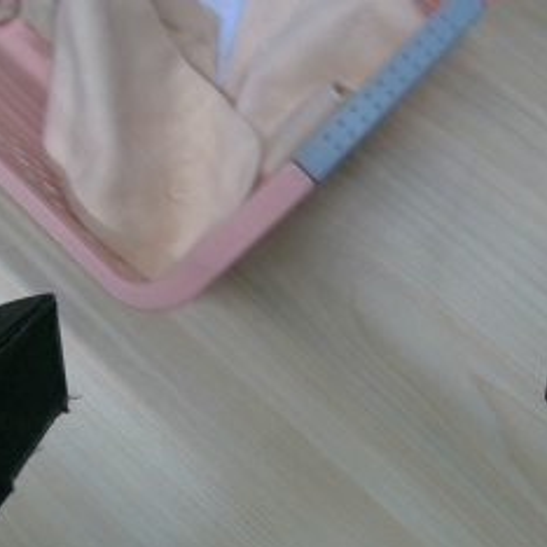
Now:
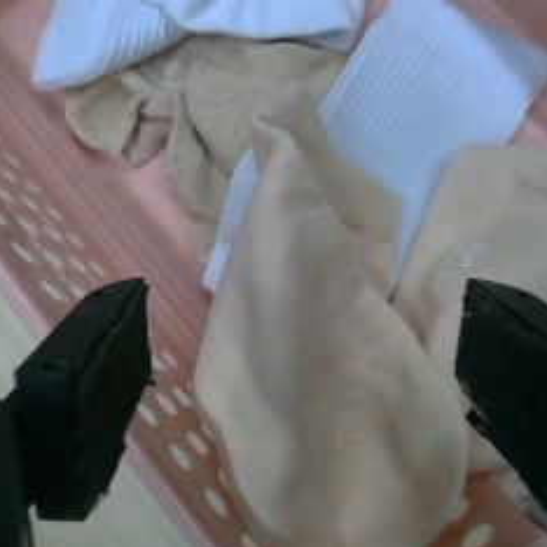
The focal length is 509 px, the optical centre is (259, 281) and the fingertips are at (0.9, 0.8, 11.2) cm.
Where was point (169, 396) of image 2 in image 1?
[27, 161]
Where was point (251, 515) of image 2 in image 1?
[84, 212]
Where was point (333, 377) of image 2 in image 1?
[162, 134]
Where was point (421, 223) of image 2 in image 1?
[235, 31]
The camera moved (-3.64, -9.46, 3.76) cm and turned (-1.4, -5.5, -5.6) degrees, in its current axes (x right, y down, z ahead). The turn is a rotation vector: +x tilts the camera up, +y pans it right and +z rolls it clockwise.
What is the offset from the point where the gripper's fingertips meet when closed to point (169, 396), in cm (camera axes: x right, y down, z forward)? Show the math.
Match in image 1: (27, 161)
Lens distortion: small
With the camera's turn undone = (27, 161) rotated by (1.4, 5.5, 5.6) degrees = (95, 133)
Shift in y = 133 - 396 = -263 px
Pixels from centre = 133 - 281 = -148 px
Depth = (focal length * move down - pixels from centre * move ahead) / shift = (509 * (-9.46) - (-148) * 3.76) / (-263) = (-4815.14 - (-556.48)) / (-263) = -4258.66 / (-263) = 16.2 cm
Right of the camera = (x - centre x) * depth / focal length = (169 - 259) * 16.2 / 509 = -2.9 cm
Down from the camera = (y - centre y) * depth / focal length = (396 - 281) * 16.2 / 509 = 3.7 cm
Offset = (right, down, depth) - fingertips = (-2.9, 3.7, 16.2) - (0.9, 0.8, 11.2) = (-3.8, 2.9, 5.0) cm
Between the fingers? no
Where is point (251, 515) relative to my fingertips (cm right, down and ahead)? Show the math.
Match in image 1: (84, 212)
Lens distortion: small
With the camera's turn undone = (84, 212) rotated by (1.4, 5.5, 5.6) degrees = (144, 187)
Shift in y = 187 - 515 = -328 px
Pixels from centre = 187 - 281 = -94 px
Depth = (focal length * move down - pixels from centre * move ahead) / shift = (509 * (-9.46) - (-94) * 3.76) / (-328) = (-4815.14 - (-353.44)) / (-328) = -4461.7 / (-328) = 13.6 cm
Right of the camera = (x - centre x) * depth / focal length = (251 - 259) * 13.6 / 509 = -0.2 cm
Down from the camera = (y - centre y) * depth / focal length = (515 - 281) * 13.6 / 509 = 6.3 cm
Offset = (right, down, depth) - fingertips = (-0.2, 6.3, 13.6) - (0.9, 0.8, 11.2) = (-1.1, 5.5, 2.4) cm
Between the fingers? no
